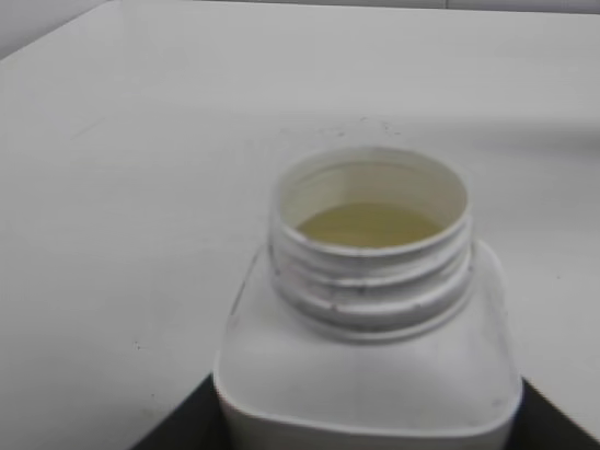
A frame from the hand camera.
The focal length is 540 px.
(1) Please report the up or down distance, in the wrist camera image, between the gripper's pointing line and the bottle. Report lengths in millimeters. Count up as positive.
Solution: 22
